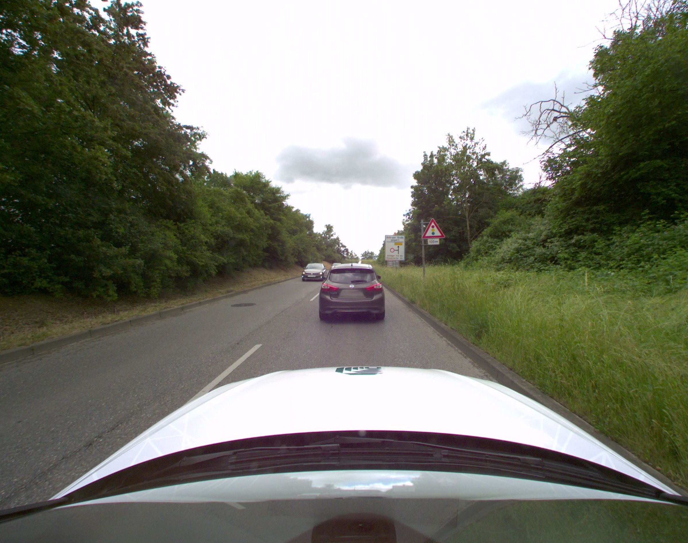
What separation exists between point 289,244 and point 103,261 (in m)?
20.5

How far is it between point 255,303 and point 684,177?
16.4 meters

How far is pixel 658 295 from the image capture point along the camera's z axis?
4699 millimetres

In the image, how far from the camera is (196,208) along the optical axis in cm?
1282

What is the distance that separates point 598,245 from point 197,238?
52.5 feet

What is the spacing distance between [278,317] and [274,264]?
21.2 meters

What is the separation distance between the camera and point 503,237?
20882 mm

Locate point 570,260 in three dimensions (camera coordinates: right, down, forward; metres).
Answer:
(9.90, -0.50, 11.82)

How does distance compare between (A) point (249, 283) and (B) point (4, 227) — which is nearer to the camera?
(B) point (4, 227)

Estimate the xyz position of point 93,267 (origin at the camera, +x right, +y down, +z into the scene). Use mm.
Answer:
(-7193, -128, 8377)

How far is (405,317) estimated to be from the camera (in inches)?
310

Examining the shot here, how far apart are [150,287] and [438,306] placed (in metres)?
10.3

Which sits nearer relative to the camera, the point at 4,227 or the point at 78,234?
the point at 4,227

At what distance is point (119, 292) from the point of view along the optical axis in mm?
9433

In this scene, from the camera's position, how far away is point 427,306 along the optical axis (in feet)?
25.6

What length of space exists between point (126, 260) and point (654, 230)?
59.8ft

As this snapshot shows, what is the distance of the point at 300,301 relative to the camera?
36.9 ft

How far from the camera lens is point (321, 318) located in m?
7.61

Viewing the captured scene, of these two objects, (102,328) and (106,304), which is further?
(106,304)

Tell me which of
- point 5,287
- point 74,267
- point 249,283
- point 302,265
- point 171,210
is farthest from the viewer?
point 302,265

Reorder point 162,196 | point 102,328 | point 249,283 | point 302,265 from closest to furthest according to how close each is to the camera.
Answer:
point 102,328, point 162,196, point 249,283, point 302,265

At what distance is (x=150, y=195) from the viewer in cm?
1171

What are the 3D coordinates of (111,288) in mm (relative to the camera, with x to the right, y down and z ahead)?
(-6643, 470, 8320)
